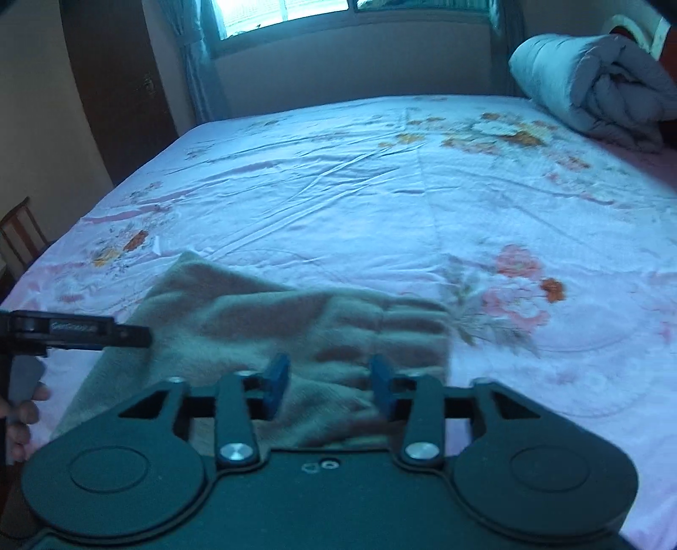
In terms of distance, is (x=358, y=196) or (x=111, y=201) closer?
(x=358, y=196)

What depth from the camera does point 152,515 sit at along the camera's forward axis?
0.115 ft

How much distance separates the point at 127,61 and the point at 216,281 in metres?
2.25

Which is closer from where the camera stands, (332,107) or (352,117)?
(352,117)

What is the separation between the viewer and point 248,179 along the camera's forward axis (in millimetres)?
582

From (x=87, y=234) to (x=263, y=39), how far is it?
4.748ft

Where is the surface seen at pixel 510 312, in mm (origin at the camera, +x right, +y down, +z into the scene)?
(158, 22, 248)

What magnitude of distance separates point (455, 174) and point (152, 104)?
208.8cm

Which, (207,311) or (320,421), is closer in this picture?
(320,421)

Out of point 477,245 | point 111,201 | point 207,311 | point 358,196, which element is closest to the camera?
point 207,311

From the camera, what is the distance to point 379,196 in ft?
1.44

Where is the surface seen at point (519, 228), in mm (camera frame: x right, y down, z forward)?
(229, -73, 331)

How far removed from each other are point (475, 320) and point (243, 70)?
1853mm

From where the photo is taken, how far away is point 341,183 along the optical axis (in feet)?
1.60

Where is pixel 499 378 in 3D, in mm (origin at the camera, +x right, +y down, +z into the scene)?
(127, 68, 209)

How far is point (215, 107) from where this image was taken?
1511 millimetres

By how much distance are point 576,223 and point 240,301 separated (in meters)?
0.42

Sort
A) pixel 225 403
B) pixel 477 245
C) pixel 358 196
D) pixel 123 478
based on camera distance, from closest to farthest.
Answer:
pixel 123 478 → pixel 225 403 → pixel 477 245 → pixel 358 196

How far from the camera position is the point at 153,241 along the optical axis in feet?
1.61

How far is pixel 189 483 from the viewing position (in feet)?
0.15

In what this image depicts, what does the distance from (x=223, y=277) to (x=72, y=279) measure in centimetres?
44.7

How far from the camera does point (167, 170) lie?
820 millimetres

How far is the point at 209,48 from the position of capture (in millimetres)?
1332
